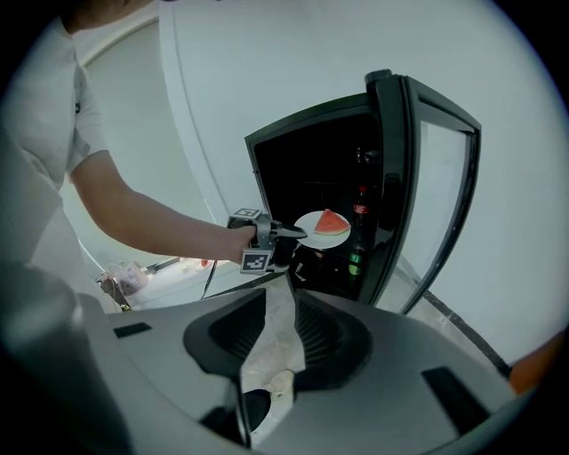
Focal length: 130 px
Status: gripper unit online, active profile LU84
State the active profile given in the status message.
LU84
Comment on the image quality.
The view is fisheye-distorted with dark corners, and the picture is a little soft.
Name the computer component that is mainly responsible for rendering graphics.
The GPU (graphics processing unit)
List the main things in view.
Mini fridge, plate, watermelon slice, bottles, grippers, person's arm
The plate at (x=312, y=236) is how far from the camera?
The camera is 36.1 centimetres from the plate at (x=312, y=236).
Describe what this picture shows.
A person in a white short-sleeved top uses a hand-held gripper at a plate with a slice of watermelon in an open black mini fridge, seen past another gripper in the foreground.
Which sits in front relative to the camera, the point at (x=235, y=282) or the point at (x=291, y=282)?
The point at (x=291, y=282) is nearer the lens.
